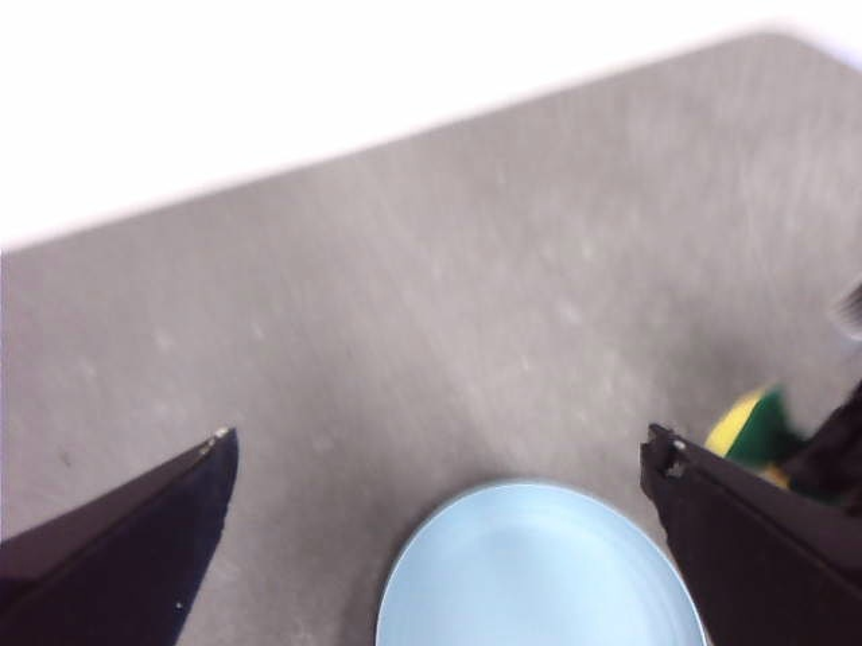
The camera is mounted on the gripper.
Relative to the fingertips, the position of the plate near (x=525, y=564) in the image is lower.
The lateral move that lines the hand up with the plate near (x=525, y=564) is 2 in right.
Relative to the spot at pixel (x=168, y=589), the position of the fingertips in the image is higher.
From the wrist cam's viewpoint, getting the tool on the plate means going down.
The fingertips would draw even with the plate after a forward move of 9 in.
